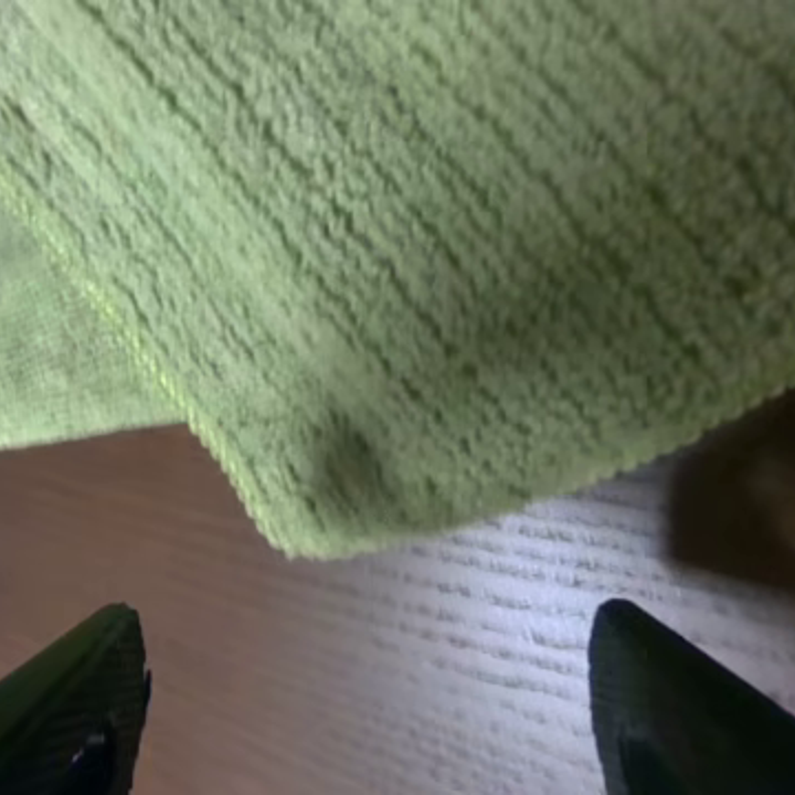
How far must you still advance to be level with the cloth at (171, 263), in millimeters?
37 millimeters
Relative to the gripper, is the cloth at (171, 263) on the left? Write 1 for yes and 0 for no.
1
